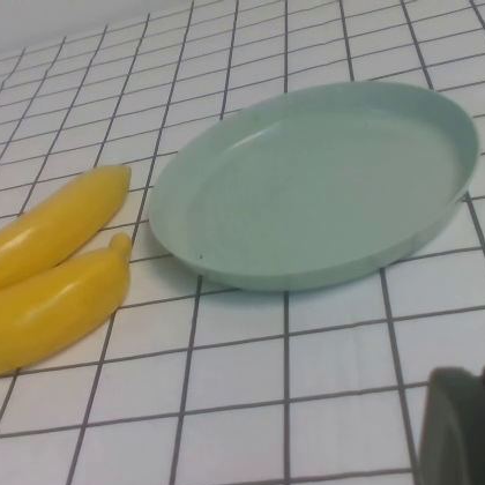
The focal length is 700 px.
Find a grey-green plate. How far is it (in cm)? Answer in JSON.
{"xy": [319, 185], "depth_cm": 40.8}
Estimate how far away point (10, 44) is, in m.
0.755
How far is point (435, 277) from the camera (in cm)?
33.1
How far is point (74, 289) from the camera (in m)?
0.361
